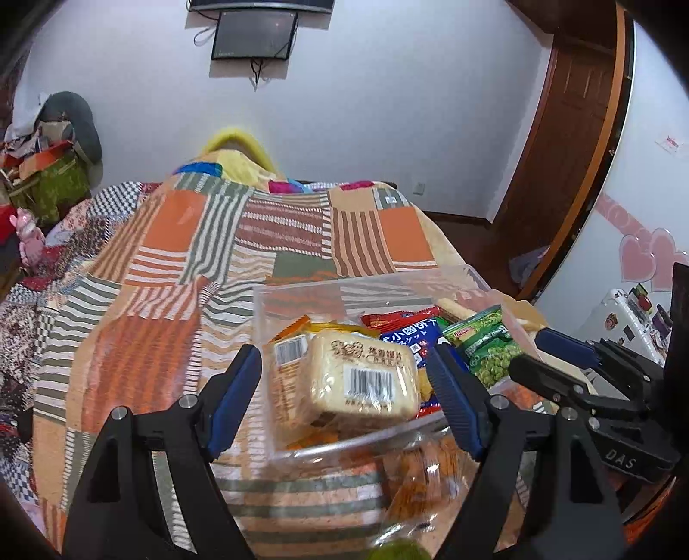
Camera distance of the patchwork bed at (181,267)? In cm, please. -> About 42.7 centimetres.
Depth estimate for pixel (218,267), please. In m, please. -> About 0.427 metres.
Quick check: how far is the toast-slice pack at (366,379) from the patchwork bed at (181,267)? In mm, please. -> About 431 millimetres.
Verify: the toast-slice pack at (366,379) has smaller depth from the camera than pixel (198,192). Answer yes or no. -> Yes.
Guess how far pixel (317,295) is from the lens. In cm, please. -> About 25.5 centimetres.
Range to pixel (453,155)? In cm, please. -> About 161.9 centimetres.
